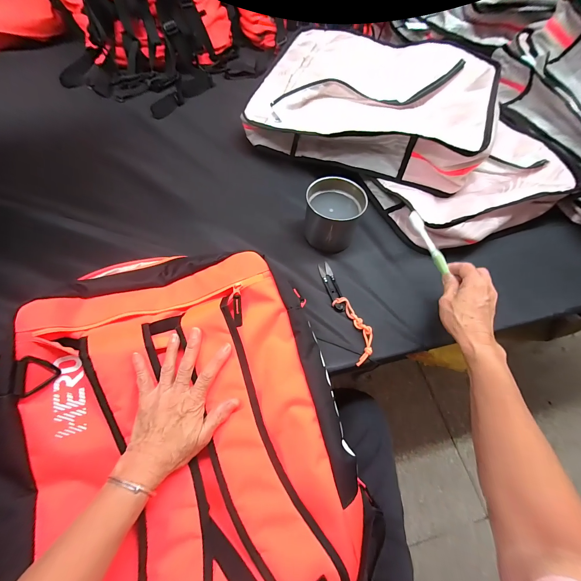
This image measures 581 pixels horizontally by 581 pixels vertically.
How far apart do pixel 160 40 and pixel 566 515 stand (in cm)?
119.9

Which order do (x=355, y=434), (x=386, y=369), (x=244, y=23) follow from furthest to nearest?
(x=386, y=369) → (x=244, y=23) → (x=355, y=434)

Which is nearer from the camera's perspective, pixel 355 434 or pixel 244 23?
pixel 355 434

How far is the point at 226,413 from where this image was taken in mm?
346

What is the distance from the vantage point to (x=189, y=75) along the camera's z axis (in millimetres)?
780

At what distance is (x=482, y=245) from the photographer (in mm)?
532

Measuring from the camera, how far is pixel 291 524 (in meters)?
0.313

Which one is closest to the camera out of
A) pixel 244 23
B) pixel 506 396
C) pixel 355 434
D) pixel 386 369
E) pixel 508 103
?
pixel 506 396

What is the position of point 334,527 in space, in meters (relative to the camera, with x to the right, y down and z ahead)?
(0.051, 0.275, 0.311)

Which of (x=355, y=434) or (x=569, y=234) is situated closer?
(x=355, y=434)

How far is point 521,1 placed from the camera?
628 millimetres

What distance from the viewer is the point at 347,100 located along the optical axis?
585mm

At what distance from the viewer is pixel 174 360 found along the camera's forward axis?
364 mm

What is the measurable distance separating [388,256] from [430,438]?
0.873 metres

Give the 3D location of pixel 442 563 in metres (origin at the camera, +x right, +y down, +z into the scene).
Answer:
(0.497, 0.889, 0.872)

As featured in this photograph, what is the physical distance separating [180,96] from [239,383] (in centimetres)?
76.0

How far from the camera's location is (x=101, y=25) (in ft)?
2.234

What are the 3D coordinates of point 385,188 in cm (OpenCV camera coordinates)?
(19.0, -20.4, 53.8)

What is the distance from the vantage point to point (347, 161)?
0.581 metres

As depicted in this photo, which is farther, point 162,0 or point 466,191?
point 162,0

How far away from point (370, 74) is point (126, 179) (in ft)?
1.923

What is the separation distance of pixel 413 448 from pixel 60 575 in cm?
109.9

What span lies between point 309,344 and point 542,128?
0.693m
